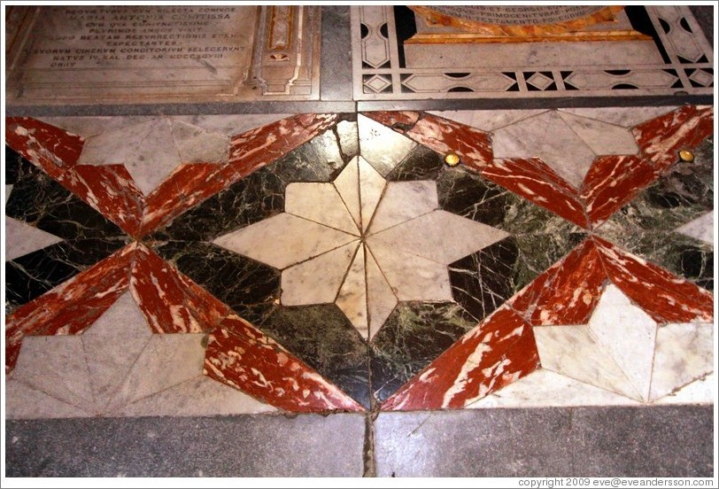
Q1. The cream marble inlay @ (363, 244) vs the triangular marble piece @ (196, 401): which is larger in real life?
A: the cream marble inlay
B: the triangular marble piece
A1. A

Q2. Depth-wise, which is further back, the triangular marble piece @ (196, 401) or the engraved stone tablet @ (153, 53)?
A: the triangular marble piece
B: the engraved stone tablet
A2. B

Q3. Depth estimate for the cream marble inlay @ (363, 244), please.
A: 137 cm
B: 232 cm
A3. A

